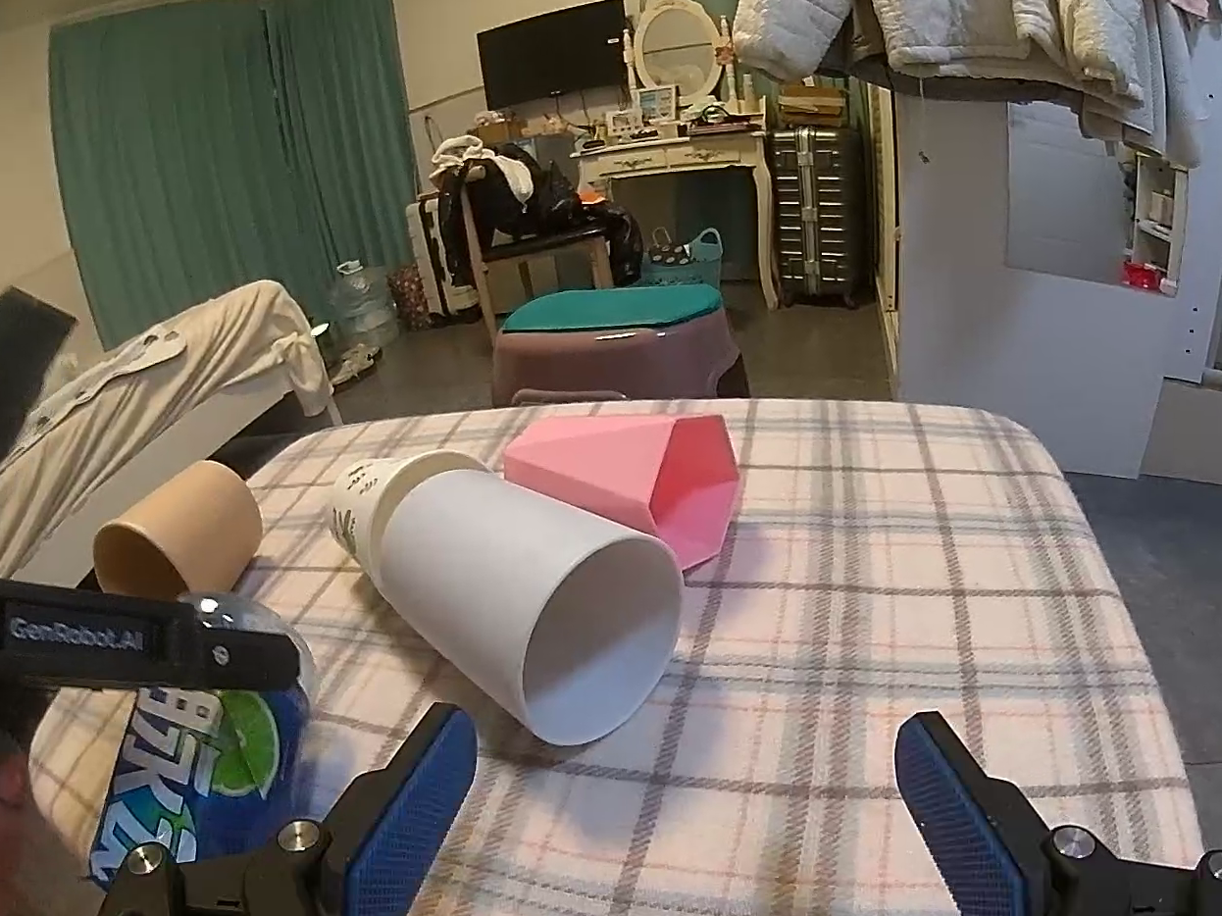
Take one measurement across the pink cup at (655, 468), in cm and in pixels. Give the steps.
True span: about 9.3 cm
Edges: (553, 416), (732, 508)
Span in pixels = sqrt((732 - 553)^2 + (508 - 416)^2) = 201 px
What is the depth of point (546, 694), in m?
0.187
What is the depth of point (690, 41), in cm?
184.1
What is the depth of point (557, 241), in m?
1.600
